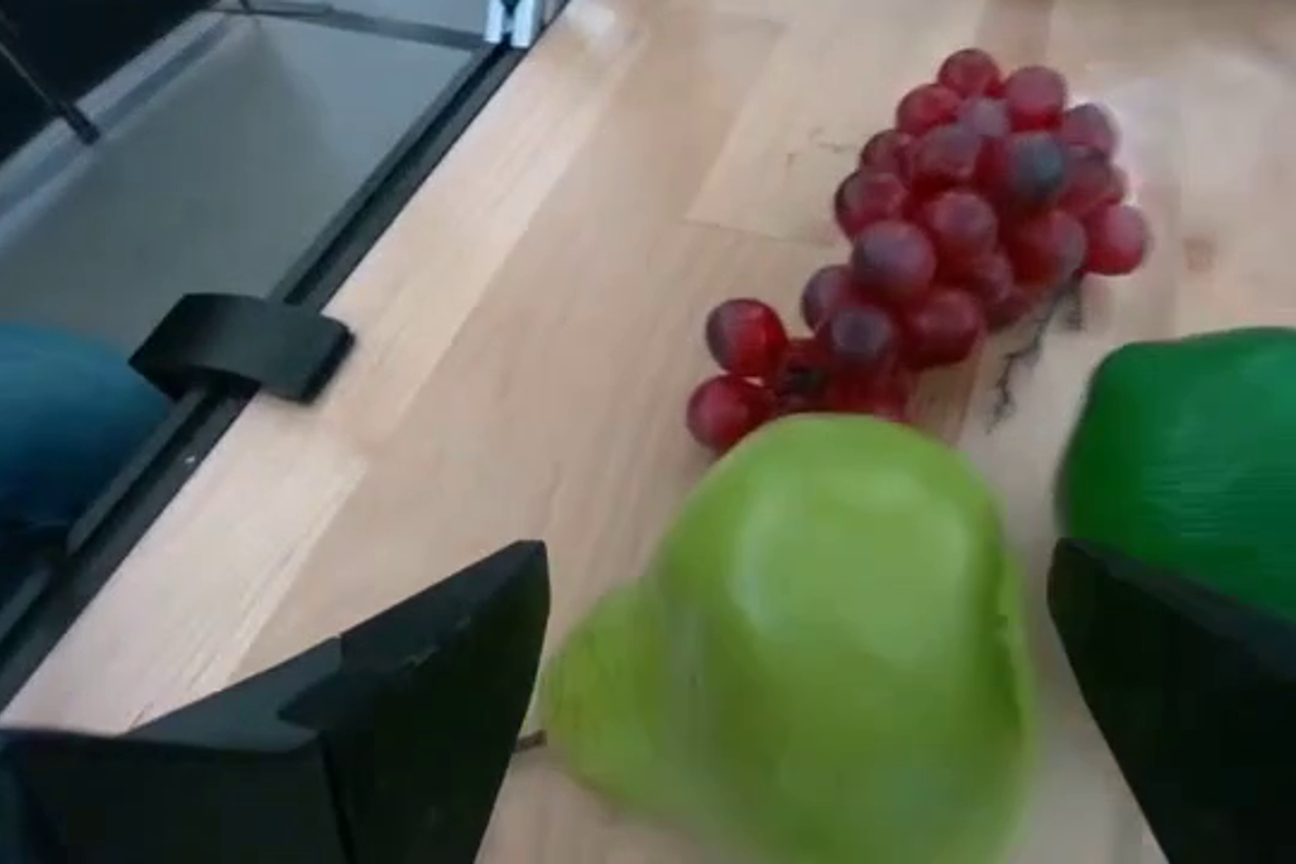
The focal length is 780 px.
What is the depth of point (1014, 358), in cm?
20.2
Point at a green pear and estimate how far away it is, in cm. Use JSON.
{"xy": [793, 687], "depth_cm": 10.2}
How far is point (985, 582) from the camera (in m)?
0.11
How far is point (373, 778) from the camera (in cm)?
6.4
